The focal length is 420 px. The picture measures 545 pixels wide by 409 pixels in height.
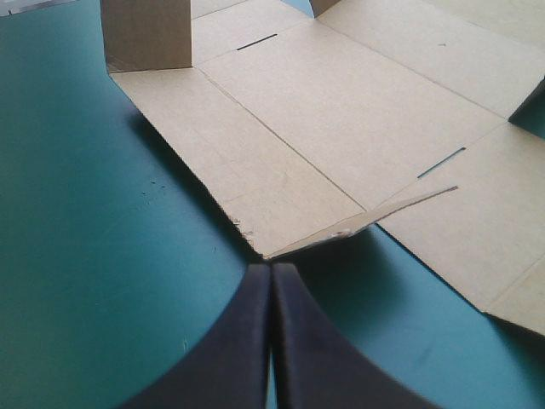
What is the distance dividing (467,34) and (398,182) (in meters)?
0.231

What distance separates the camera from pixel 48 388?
0.246m

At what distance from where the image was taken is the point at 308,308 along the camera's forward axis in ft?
0.299

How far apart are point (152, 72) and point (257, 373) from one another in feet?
1.363

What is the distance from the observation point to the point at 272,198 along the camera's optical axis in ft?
1.039

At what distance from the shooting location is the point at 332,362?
71 millimetres

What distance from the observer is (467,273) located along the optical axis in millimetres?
270

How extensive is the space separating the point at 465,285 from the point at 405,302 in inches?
1.54

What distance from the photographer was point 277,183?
327mm

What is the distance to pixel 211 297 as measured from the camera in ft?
0.901

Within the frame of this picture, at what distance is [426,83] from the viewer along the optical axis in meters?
0.402

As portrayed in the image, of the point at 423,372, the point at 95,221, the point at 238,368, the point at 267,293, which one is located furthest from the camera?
the point at 95,221

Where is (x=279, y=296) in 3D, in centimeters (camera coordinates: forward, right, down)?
(9.6, 0.2, 2.6)

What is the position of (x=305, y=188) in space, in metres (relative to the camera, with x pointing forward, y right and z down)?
(0.324, 0.028, 0.004)

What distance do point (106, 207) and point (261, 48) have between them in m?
0.248

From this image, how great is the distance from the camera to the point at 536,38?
1.433 feet

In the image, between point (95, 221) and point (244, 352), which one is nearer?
point (244, 352)

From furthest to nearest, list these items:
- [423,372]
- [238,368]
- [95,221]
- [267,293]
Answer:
[95,221], [423,372], [267,293], [238,368]

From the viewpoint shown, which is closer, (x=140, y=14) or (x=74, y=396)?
(x=74, y=396)

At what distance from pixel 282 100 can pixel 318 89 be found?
0.038 metres

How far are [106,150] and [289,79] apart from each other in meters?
0.188

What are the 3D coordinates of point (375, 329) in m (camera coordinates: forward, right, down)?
(0.253, 0.063, 0.087)

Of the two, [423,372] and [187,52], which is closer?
[423,372]
